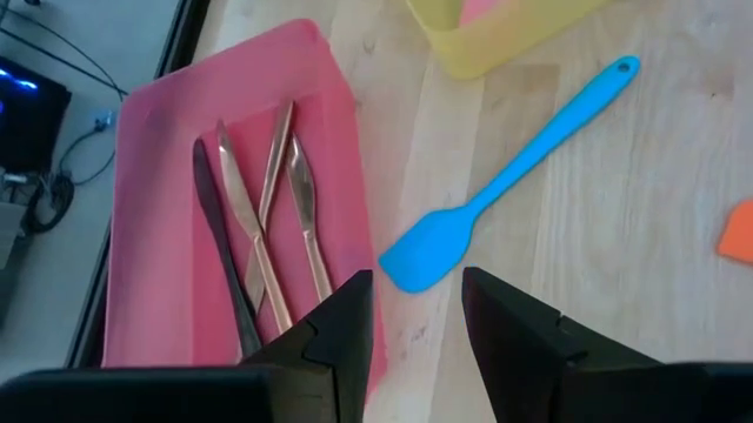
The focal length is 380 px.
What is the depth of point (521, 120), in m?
0.26
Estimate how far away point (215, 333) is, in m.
0.30
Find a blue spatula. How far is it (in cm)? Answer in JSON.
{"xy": [494, 194], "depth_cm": 24.6}
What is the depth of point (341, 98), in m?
0.28
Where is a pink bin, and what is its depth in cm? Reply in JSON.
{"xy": [166, 176], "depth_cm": 33.8}
